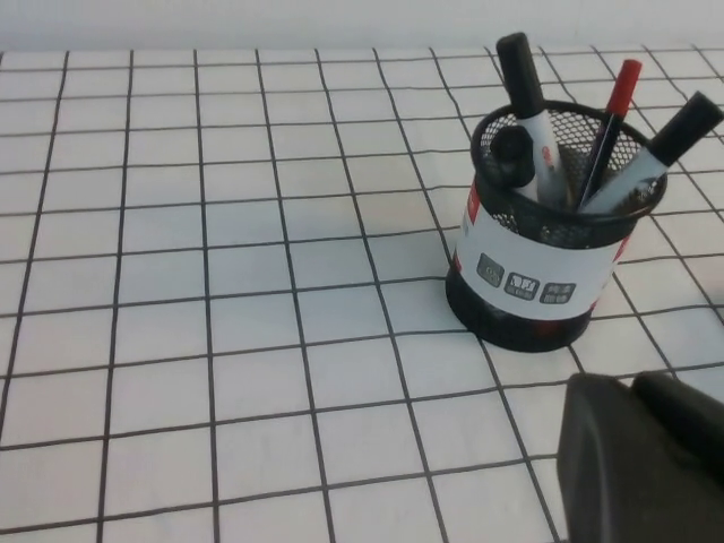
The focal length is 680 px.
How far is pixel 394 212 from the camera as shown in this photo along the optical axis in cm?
44.3

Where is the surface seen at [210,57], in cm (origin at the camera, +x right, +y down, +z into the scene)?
(-11.8, -18.3, 56.3)

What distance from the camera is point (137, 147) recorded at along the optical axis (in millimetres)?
473

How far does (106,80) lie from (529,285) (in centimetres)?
37.0

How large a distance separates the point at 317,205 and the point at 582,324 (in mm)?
179

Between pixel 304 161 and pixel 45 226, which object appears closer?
pixel 45 226

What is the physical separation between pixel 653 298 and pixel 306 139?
0.253 meters

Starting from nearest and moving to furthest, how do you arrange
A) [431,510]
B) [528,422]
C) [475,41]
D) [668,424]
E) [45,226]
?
[668,424]
[431,510]
[528,422]
[45,226]
[475,41]

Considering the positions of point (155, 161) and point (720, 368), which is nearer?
point (720, 368)

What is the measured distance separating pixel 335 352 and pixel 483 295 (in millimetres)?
83

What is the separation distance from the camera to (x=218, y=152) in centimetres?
47.4

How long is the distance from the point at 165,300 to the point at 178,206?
80 millimetres

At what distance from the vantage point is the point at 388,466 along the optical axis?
0.317m

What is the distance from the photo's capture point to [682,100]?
0.557m

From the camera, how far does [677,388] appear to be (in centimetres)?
10.4

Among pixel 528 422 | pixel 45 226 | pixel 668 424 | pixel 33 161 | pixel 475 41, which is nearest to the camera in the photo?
pixel 668 424

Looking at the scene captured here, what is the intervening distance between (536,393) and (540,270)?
6.7 centimetres

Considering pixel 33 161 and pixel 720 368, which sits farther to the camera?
pixel 33 161

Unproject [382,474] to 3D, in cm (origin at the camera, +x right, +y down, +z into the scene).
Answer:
(1.3, 8.9, 31.5)

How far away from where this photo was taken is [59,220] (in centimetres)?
41.8

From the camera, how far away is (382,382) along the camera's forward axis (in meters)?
0.349

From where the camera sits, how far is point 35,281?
0.383 metres

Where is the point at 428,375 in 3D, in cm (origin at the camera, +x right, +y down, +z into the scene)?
(3.8, 4.9, 35.4)
